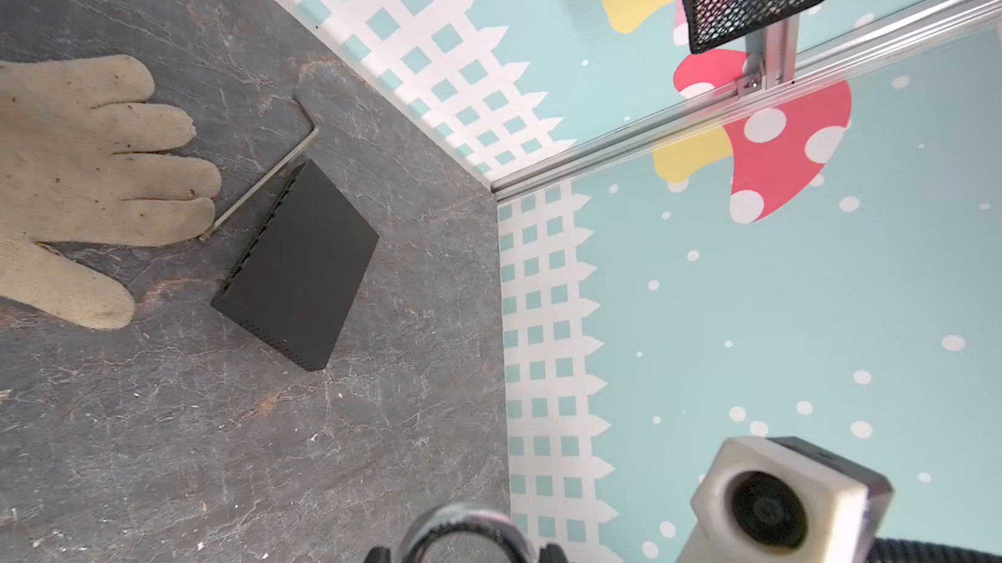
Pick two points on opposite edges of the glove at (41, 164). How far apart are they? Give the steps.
Real size ≈ 14.4 cm
Edge pixels: (41, 62), (41, 310)
Size in pixels = 310 - 62 = 248 px
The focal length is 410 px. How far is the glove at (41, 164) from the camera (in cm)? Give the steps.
Distance from the camera = focal length * real size / size in pixels = 410 * 14.4 / 248 = 23.8 cm
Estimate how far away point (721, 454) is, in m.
0.128
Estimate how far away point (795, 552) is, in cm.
11.1
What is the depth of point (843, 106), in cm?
53.0
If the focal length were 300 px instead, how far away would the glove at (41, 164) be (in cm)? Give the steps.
Distance from the camera = focal length * real size / size in pixels = 300 * 14.4 / 248 = 17.4 cm
